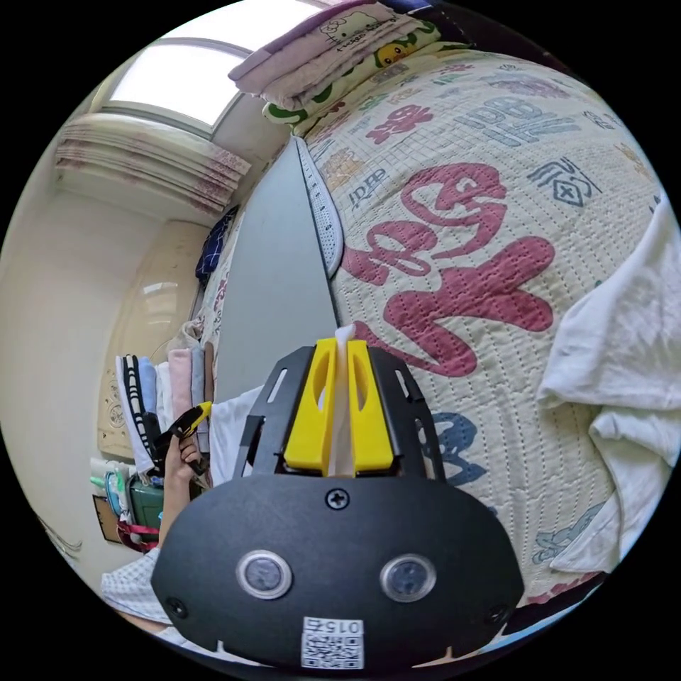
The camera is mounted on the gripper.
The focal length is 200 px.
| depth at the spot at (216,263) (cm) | 130.4 |
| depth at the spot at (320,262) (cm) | 28.7 |
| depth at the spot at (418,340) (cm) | 19.1 |
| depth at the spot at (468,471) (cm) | 12.8 |
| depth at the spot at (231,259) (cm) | 82.4 |
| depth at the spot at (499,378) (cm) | 13.4 |
